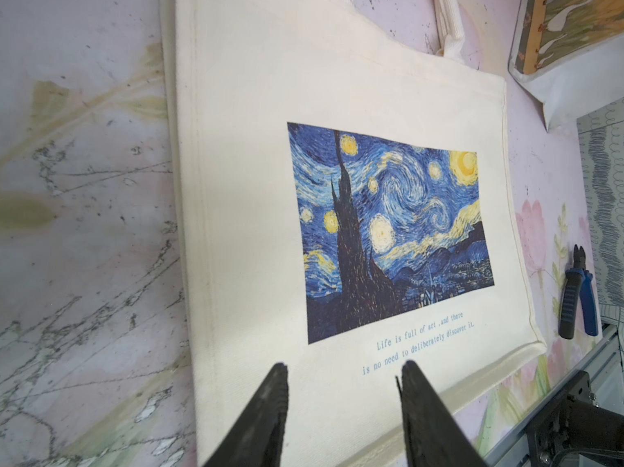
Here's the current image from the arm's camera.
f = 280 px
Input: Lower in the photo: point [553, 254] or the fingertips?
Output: the fingertips
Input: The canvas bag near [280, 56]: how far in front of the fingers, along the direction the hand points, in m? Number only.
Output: 0.162
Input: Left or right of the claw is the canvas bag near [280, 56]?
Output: left
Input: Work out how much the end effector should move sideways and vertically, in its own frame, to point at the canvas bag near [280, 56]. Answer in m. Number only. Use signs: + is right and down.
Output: [-0.045, -0.098]
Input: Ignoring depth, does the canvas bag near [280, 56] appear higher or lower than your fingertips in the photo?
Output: higher
